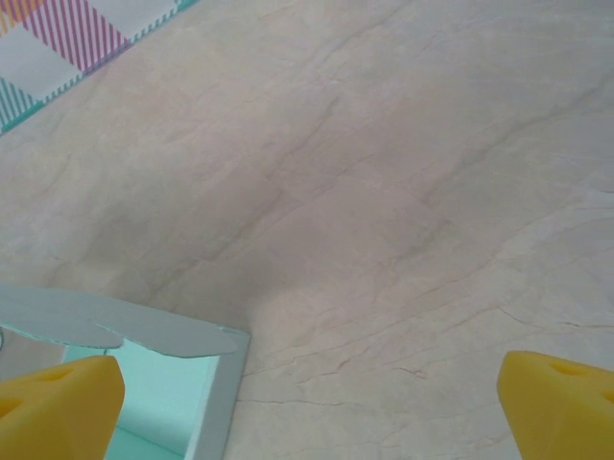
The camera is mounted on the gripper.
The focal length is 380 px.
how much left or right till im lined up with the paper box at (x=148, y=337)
For the paper box at (x=148, y=337): 79mm to the left.
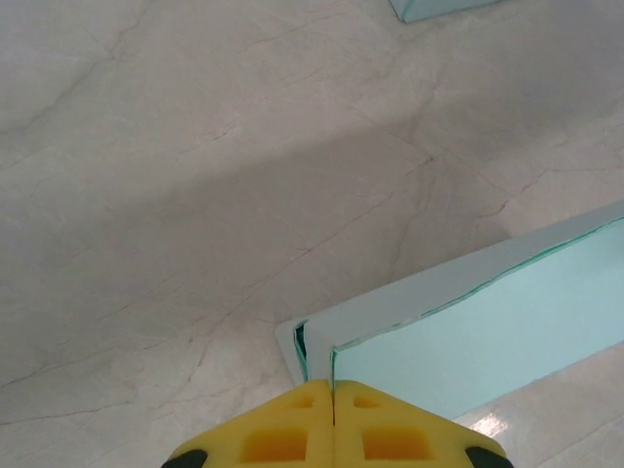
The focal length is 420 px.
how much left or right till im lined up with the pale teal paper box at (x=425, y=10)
For the pale teal paper box at (x=425, y=10): 60mm to the right.
